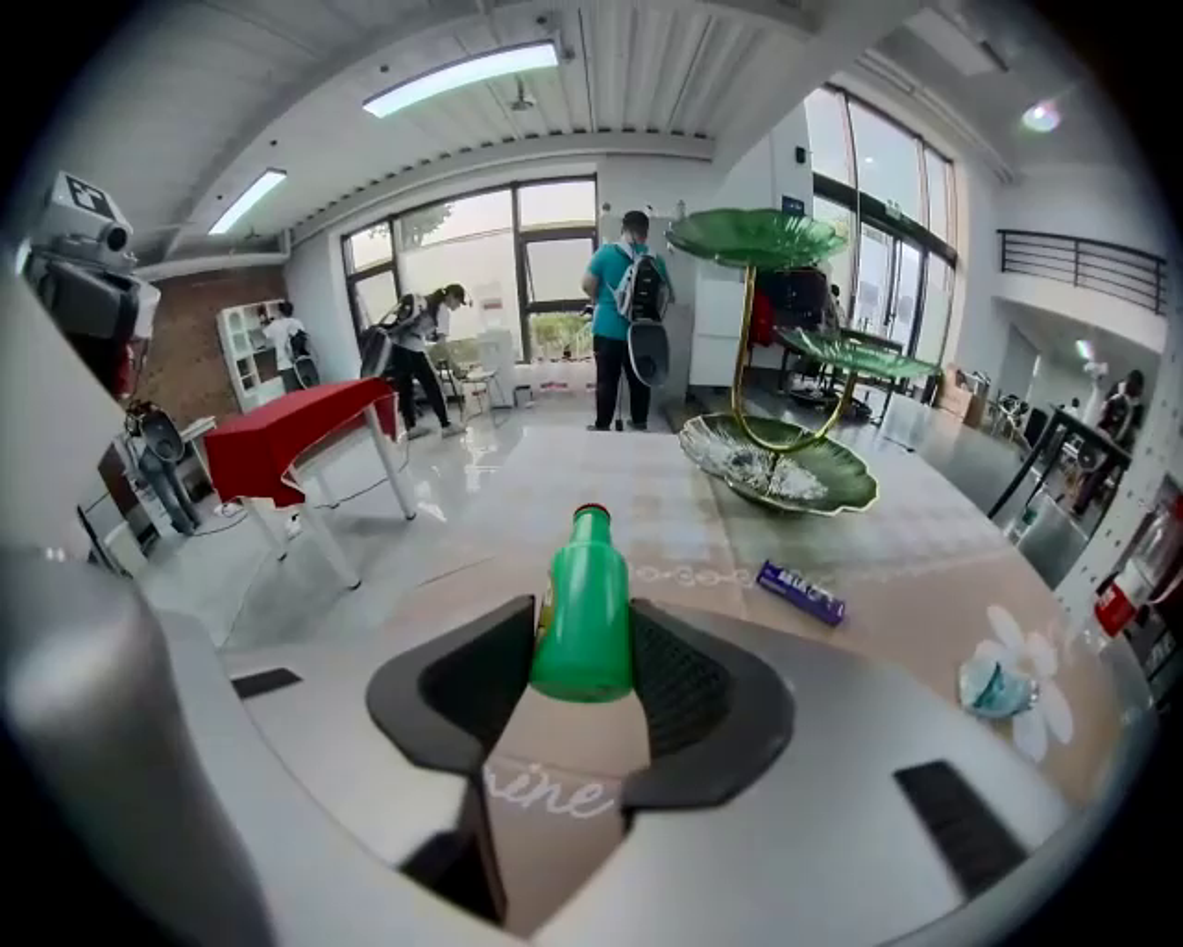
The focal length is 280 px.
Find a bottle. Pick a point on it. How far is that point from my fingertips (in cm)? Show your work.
Where the fingertips would meet: at (568, 597), depth ≈ 10.7 cm
Bottle: at (585, 574), depth ≈ 10.2 cm
Ahead = object depth − fingertip depth = 10.2 − 10.7 = -0.5 cm
Right of the fingertips ≈ 0.7 cm
Down from the fingertips ≈ -1.2 cm
Distance = √(ahead² + right² + down²) = √((-0.5)² + 0.7² + (-1.2)²) = 1.5 cm
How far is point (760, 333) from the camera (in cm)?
241.4
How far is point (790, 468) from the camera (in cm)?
31.0
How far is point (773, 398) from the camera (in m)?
2.292
